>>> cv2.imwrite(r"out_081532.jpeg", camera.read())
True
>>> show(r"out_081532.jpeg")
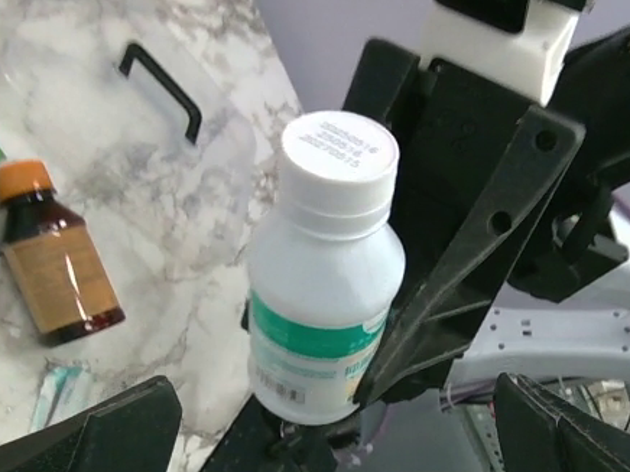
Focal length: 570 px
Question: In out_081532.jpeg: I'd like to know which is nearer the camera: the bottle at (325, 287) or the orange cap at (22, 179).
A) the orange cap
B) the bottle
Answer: B) the bottle

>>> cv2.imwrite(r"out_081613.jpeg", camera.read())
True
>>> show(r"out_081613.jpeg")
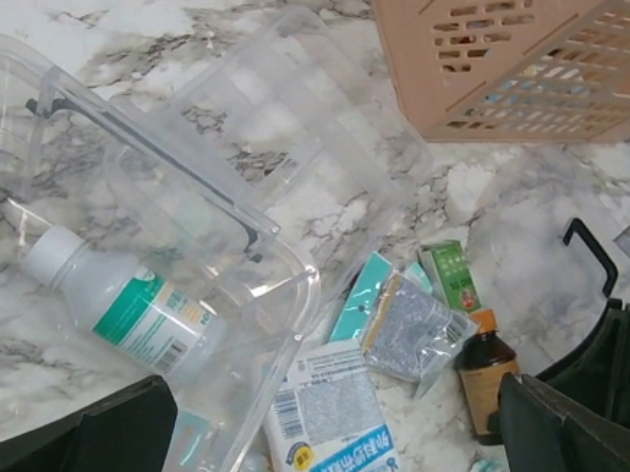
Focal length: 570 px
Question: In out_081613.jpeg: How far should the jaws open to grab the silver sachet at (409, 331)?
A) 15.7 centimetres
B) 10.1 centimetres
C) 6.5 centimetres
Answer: C) 6.5 centimetres

